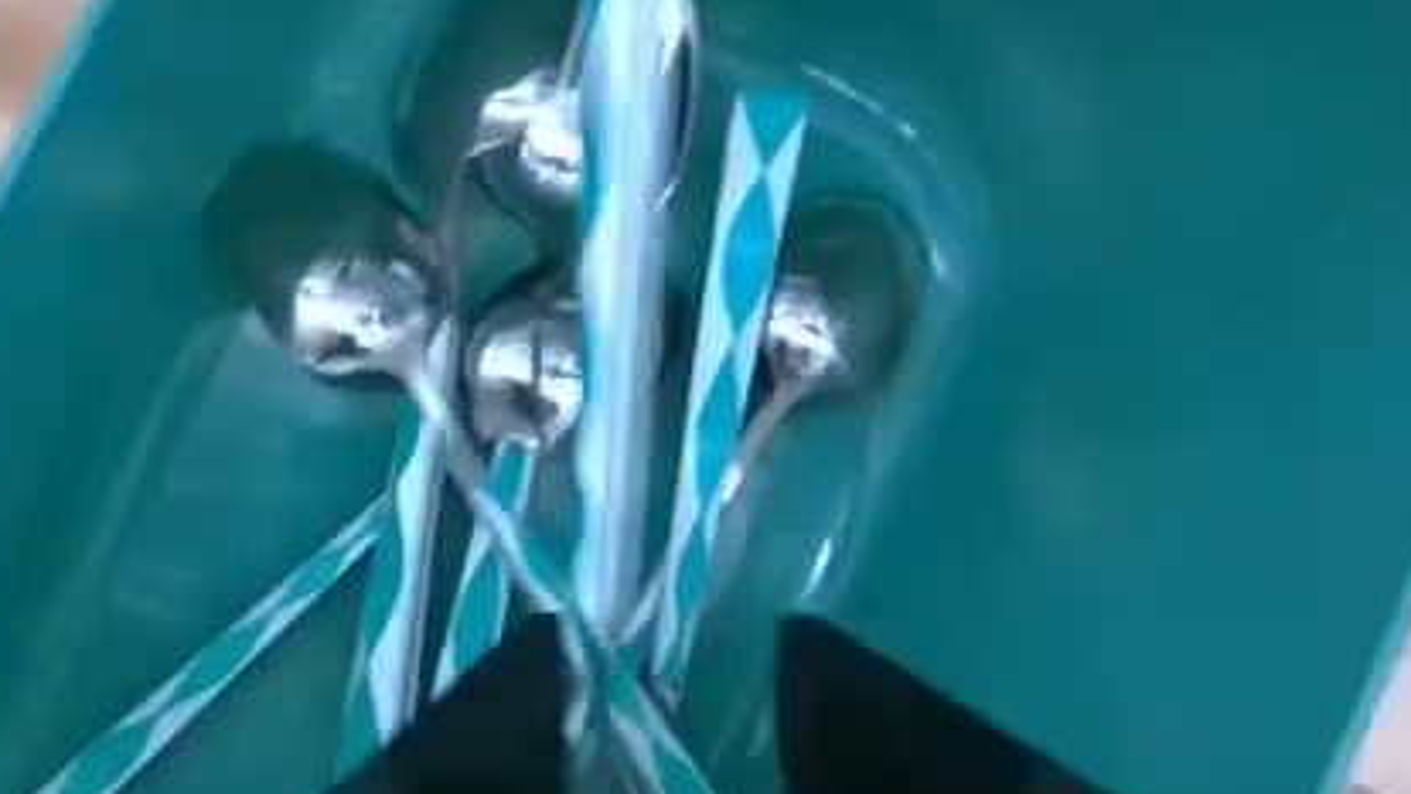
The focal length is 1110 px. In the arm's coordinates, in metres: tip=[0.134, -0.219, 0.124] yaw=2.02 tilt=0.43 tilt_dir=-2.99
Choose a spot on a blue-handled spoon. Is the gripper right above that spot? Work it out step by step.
Blue-handled spoon: at (635, 264)
Spot straight below the gripper: (542, 598)
Gap right in the picture ~ 0.016 m
Gap up in the picture ~ 0.067 m
Picture right, in the arm's axes = (cos(yaw), sin(yaw)) = (cos(2.02), sin(2.02)) = (-0.434, 0.901)
Picture up, in the arm's axes = (-sin(yaw), cos(yaw)) = (-0.901, -0.434)
Move = gap right * picture right + gap up * picture up = 0.016 * (-0.434, 0.901) + 0.067 * (-0.901, -0.434) = (-0.067, -0.015) m
Goal = tip + move = (0.134, -0.219) + (-0.067, -0.015) = (0.067, -0.234) m
Length of the move = sqrt((-0.067)**2 + (-0.015)**2) = 0.069 m
Lined up (within 0.02 m)? 0.069 >= 0.02, so no
